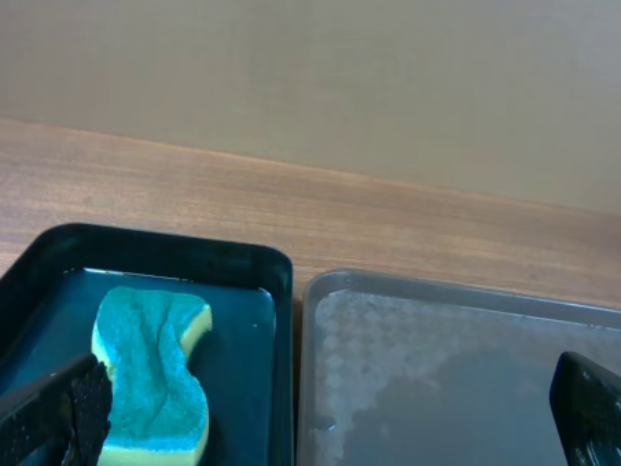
Input: Ignoring left-right and up-down, how far ahead of the fingers along the gripper's axis is the green-and-yellow sponge at (x=154, y=322)? Round it.
Output: Something like 15 centimeters.
Input: Need the left-right offset of the green-and-yellow sponge at (x=154, y=322) wrt the fingertips. Round it.
Output: 11 centimeters left, approximately.
Input: teleop check: sideways distance from claw to the dark tray at (x=22, y=334)? Round it.
Output: Approximately 20 centimeters left.
Input: Given the gripper's current pointing direction, how far ahead of the fingertips is the dark tray at (x=22, y=334)? Round it.
Output: 15 centimeters forward.
